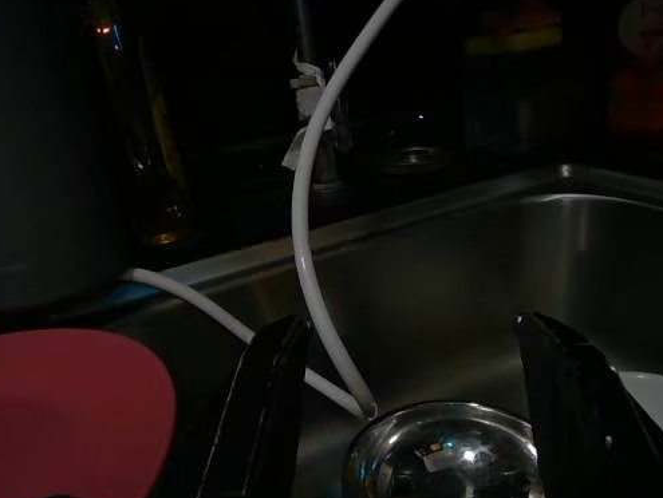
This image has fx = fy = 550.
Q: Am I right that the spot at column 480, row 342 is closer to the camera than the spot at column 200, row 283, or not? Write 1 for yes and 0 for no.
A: 0
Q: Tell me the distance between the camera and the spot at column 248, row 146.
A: 52.4 centimetres
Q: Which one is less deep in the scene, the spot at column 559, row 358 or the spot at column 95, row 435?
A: The spot at column 559, row 358
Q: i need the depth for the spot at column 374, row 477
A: 37.6 centimetres
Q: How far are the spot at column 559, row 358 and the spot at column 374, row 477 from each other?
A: 32.6 centimetres
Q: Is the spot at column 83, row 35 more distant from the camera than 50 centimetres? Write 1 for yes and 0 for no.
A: 0
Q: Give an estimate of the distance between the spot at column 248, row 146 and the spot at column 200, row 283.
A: 15.9 centimetres
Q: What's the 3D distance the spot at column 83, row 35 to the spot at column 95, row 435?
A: 28.1 centimetres
